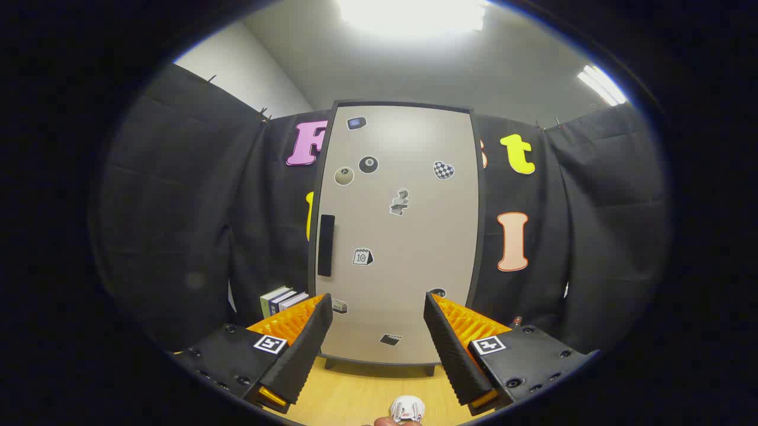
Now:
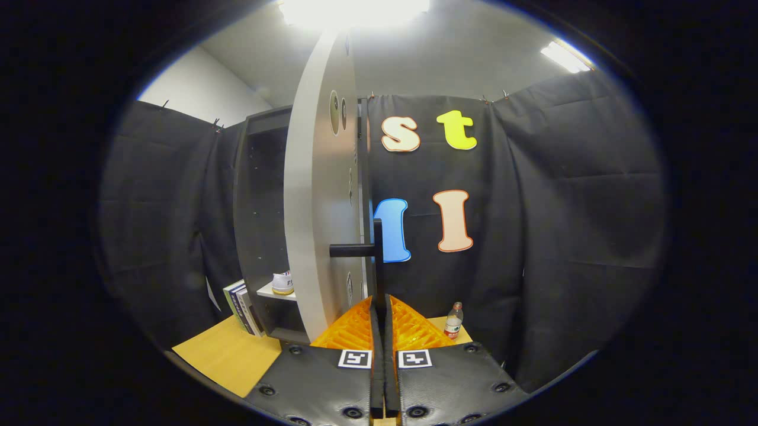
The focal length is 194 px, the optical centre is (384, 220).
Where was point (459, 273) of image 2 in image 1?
[510, 292]
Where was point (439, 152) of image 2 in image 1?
[503, 174]
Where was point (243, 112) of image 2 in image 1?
[287, 108]
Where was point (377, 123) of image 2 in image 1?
hidden
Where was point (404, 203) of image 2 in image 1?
hidden
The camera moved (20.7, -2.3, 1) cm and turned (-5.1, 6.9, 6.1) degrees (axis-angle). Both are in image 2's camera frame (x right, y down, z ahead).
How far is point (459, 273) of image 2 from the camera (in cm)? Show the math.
In image 1: (510, 292)
Lens distortion: too large to triangulate
Depth by eye ≈ 82.5 cm
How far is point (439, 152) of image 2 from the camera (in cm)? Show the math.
In image 1: (503, 174)
Lens distortion: too large to triangulate
Depth by eye ≈ 85.4 cm
